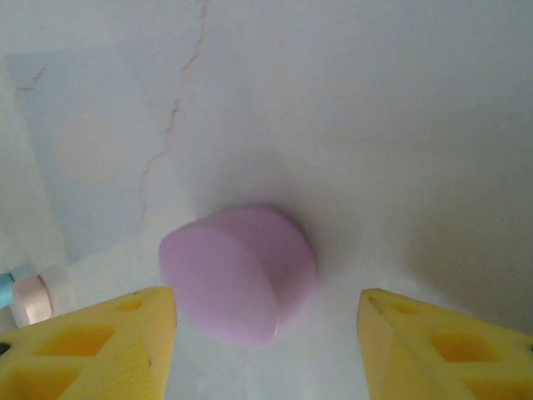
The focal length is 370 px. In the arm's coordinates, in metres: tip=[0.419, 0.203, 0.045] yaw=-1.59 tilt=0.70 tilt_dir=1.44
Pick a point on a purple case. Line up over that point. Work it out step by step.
Purple case: pixel (240, 271)
Where the gripper would land: (292, 284)
Error right in the picture ≈ -0.014 m
Error up in the picture ≈ 0.001 m
Picture right, in the arm's axes = (cos(yaw), sin(yaw)) = (cos(-1.59), sin(-1.59)) = (-0.019, -1.000)
Picture up, in the arm's axes = (-sin(yaw), cos(yaw)) = (1.000, -0.019)
Move = error right × picture right + error up × picture up = -0.014 × (-0.019, -1.000) + 0.001 × (1.000, -0.019) = (0.001, 0.014) m
New position = tip + move = (0.419, 0.203) + (0.001, 0.014) = (0.420, 0.217) m
Distance to move = √(0.001² + 0.014²) = 0.014 m
Lined up already (within 0.02 m)? 0.014 < 0.02, so yes
